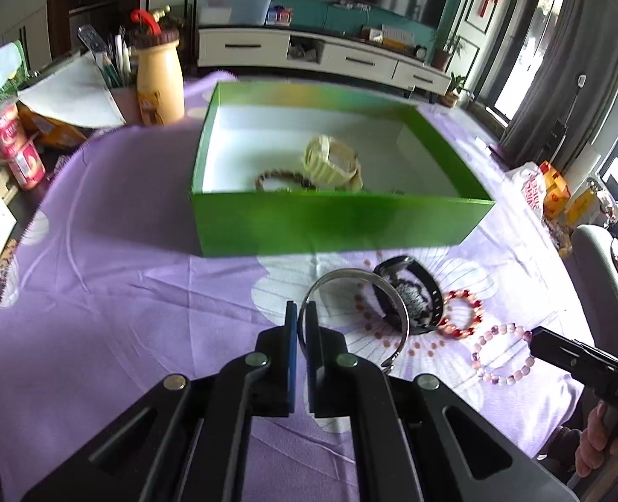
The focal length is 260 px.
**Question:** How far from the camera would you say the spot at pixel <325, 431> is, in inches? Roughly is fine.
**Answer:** 6 in

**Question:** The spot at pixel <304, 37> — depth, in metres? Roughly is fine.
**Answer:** 1.37 m

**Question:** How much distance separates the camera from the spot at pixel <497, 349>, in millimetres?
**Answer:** 204 mm

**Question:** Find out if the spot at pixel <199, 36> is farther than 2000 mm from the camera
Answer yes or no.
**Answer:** no

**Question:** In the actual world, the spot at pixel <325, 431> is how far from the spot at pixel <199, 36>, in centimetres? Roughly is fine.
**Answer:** 191 cm

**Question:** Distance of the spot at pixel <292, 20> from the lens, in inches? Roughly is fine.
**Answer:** 54 in

